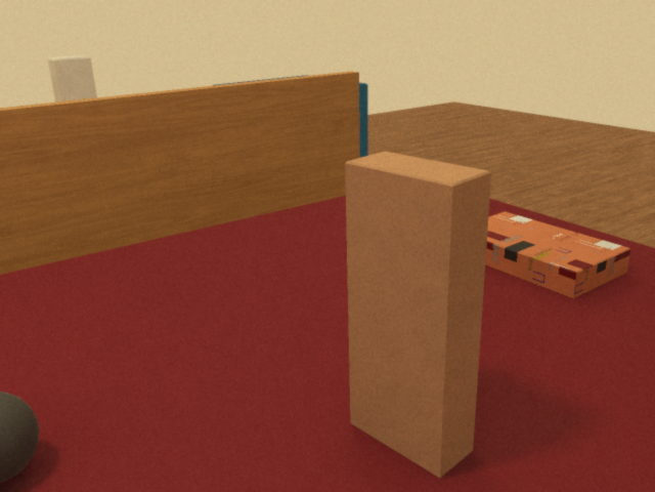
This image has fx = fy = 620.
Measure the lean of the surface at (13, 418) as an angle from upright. 38°
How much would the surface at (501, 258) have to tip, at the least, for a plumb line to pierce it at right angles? 90°
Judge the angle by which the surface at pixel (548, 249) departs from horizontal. 0°
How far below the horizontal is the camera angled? 21°
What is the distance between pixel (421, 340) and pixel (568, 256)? 9.7 in
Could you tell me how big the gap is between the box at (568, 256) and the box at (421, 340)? 7.4 in
